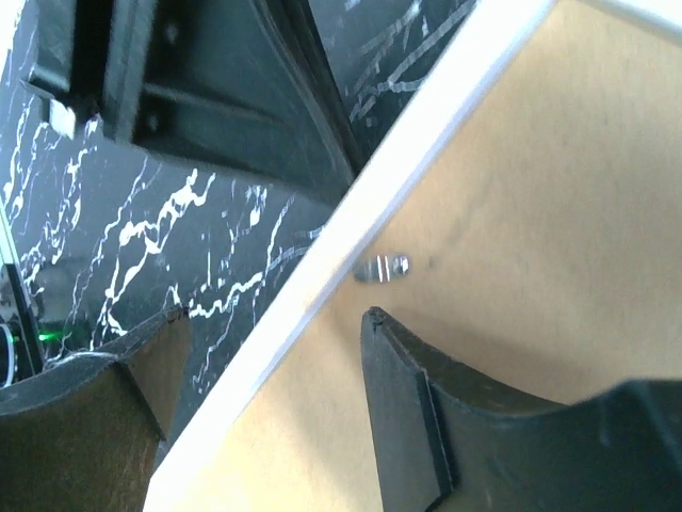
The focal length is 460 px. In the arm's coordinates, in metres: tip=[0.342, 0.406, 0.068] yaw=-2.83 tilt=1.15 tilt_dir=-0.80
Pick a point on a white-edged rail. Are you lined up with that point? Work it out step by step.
White-edged rail: pixel (311, 288)
Where the gripper would land if lowered straight down: (342, 312)
Error right in the image ~ -0.008 m
Error up in the image ~ 0.009 m
Image right, in the arm's axes = (cos(yaw), sin(yaw)) = (cos(-2.83), sin(-2.83)) = (-0.952, -0.307)
Image up, in the arm's axes = (-sin(yaw), cos(yaw)) = (0.307, -0.952)
Move = error right * image right + error up * image up = -0.008 * (-0.952, -0.307) + 0.009 * (0.307, -0.952) = (0.010, -0.006) m
Goal = tip + move = (0.342, 0.406) + (0.010, -0.006) = (0.352, 0.400) m
Distance to move = sqrt(0.010**2 + (-0.006)**2) = 0.012 m
Lined up (within 0.02 m)? 0.012 < 0.02, so yes
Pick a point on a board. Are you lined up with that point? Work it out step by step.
Board: pixel (589, 191)
Where the gripper would land if lowered straight down: (342, 312)
Error right in the image ~ 0.083 m
Error up in the image ~ 0.033 m
Image right, in the arm's axes = (cos(yaw), sin(yaw)) = (cos(-2.83), sin(-2.83)) = (-0.952, -0.307)
Image up, in the arm's axes = (-sin(yaw), cos(yaw)) = (0.307, -0.952)
Move = error right * image right + error up * image up = 0.083 * (-0.952, -0.307) + 0.033 * (0.307, -0.952) = (-0.069, -0.057) m
Goal = tip + move = (0.342, 0.406) + (-0.069, -0.057) = (0.273, 0.349) m
Distance to move = sqrt((-0.069)**2 + (-0.057)**2) = 0.089 m
Lined up (within 0.02 m)? 0.089 >= 0.02, so no
